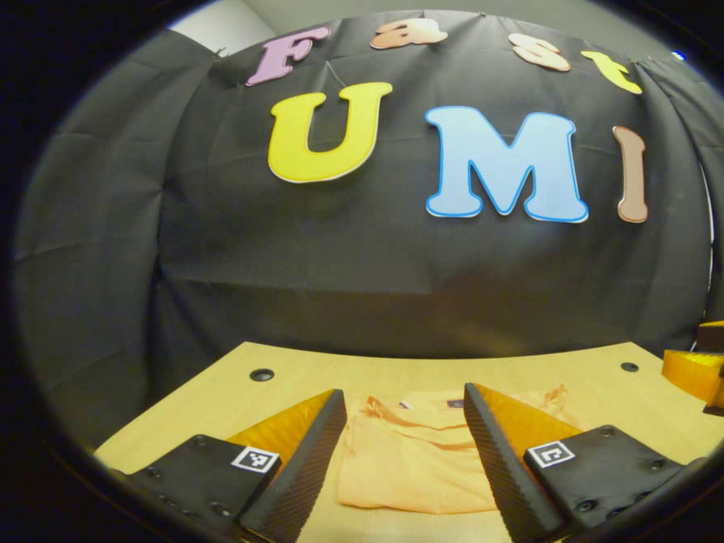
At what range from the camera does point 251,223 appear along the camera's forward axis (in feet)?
2.158

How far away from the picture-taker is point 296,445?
0.264 feet

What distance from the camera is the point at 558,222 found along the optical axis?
1.519ft

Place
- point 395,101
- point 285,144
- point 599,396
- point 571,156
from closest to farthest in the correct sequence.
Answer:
1. point 599,396
2. point 571,156
3. point 395,101
4. point 285,144

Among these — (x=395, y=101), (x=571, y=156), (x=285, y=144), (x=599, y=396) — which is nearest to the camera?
(x=599, y=396)

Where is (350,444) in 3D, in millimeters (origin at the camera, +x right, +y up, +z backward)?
(-31, -298, -314)

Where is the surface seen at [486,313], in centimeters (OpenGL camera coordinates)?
(28.6, -11.1, -54.2)

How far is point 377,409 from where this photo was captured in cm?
40.2

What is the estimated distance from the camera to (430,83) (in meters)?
0.513

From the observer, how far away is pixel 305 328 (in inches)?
25.95

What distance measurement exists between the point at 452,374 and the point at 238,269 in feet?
2.071

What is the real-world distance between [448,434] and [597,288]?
54.5cm

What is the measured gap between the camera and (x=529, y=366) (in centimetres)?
47.3

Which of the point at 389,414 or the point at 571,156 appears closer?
the point at 389,414

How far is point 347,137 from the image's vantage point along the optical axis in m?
0.591

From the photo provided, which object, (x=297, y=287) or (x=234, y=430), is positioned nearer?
(x=234, y=430)

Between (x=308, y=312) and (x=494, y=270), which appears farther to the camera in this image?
(x=308, y=312)

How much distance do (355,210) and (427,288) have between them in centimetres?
26.4

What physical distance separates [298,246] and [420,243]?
0.298 meters

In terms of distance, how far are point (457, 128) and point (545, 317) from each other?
572 mm

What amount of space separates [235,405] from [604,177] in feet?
3.417

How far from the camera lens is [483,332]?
0.550m

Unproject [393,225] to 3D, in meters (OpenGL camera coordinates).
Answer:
(0.070, 0.118, -0.574)
